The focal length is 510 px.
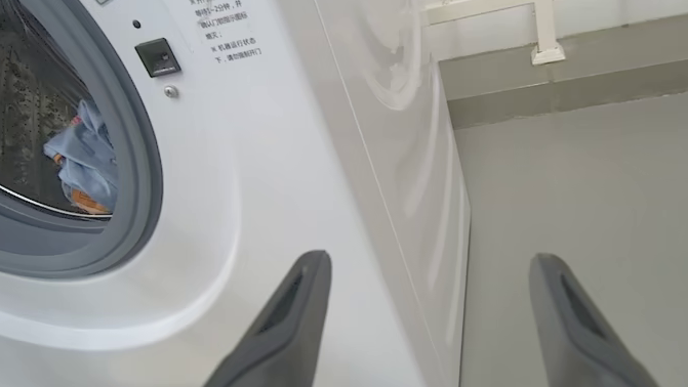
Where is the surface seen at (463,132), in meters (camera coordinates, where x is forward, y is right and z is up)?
(0.984, 0.242, 0.122)

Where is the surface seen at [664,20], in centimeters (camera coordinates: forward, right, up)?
(92.4, 64.8, 35.1)

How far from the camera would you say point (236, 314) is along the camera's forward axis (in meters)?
0.41

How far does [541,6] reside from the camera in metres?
0.88

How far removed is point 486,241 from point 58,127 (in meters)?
0.57

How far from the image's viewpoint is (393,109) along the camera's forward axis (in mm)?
416

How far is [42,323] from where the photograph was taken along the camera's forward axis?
0.51m

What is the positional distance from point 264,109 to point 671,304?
499 mm

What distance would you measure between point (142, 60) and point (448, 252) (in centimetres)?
37.0

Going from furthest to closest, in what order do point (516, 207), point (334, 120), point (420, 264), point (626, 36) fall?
point (626, 36) → point (516, 207) → point (420, 264) → point (334, 120)

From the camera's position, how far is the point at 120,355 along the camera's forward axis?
48.7 centimetres

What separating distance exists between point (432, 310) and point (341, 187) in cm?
20.2

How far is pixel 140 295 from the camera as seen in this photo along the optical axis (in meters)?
0.46

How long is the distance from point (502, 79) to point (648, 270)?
0.49 m

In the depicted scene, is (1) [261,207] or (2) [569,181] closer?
(1) [261,207]

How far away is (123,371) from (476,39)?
0.84 m

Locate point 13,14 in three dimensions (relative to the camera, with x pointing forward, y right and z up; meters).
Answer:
(0.611, -0.373, 0.204)

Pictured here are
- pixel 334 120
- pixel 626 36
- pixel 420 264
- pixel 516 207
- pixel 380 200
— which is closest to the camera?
pixel 334 120

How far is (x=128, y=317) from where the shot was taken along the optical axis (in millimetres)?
476

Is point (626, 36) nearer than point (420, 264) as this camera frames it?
No

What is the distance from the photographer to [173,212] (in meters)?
0.39

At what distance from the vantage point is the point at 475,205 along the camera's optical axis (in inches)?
30.91

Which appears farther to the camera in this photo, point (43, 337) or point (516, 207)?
point (516, 207)
